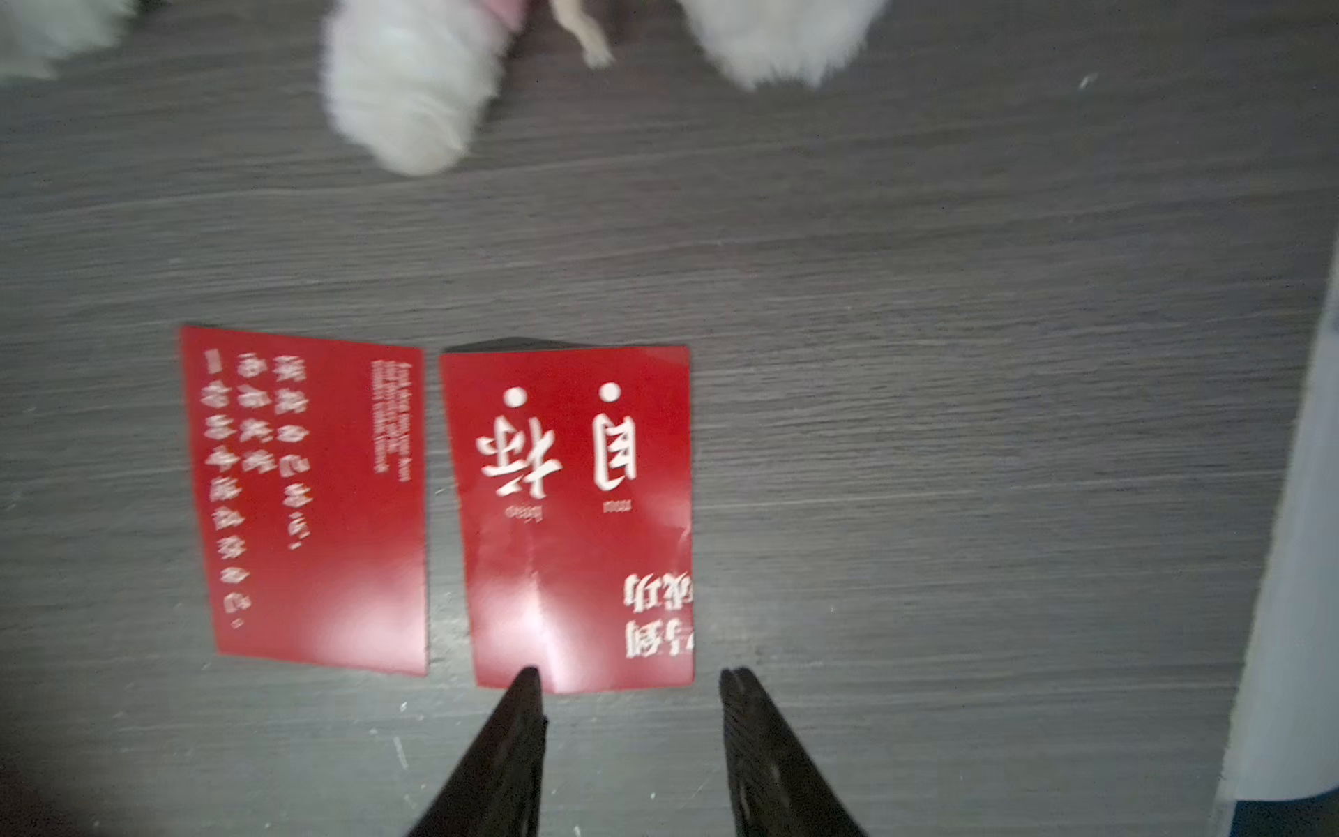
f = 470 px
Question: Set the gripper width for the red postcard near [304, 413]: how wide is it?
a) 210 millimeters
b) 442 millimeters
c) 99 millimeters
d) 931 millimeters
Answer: c

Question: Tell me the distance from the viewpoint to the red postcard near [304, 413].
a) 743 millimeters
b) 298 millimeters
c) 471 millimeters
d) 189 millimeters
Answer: d

